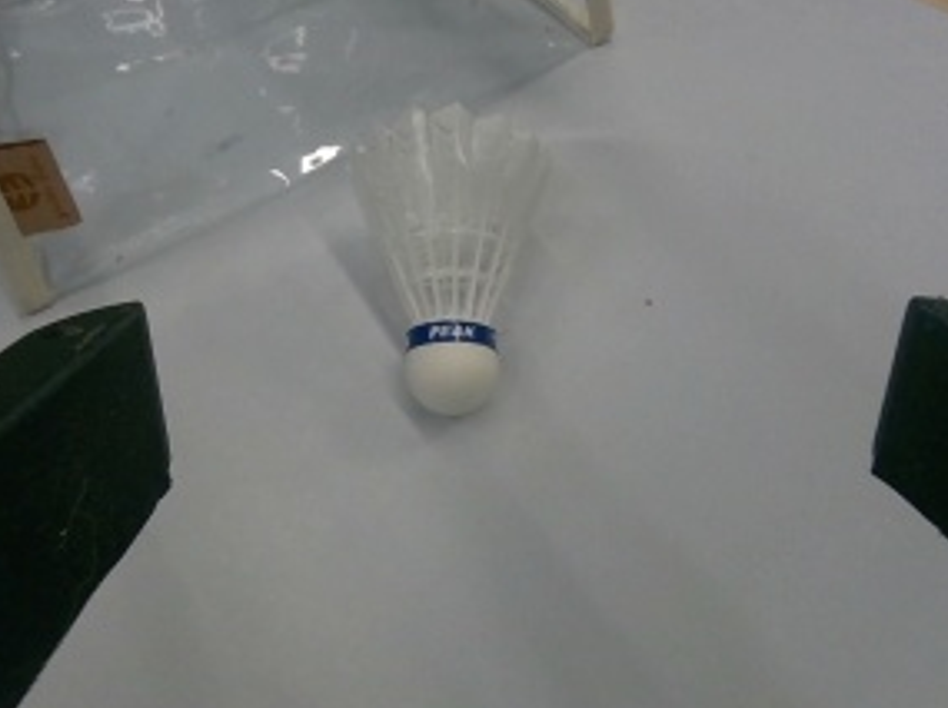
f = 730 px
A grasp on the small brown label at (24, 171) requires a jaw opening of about 1.8 cm.
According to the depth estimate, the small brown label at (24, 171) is 21.0 cm from the camera.
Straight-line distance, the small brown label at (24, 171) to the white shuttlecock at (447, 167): 12.4 cm.
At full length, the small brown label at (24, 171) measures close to 2.8 cm.
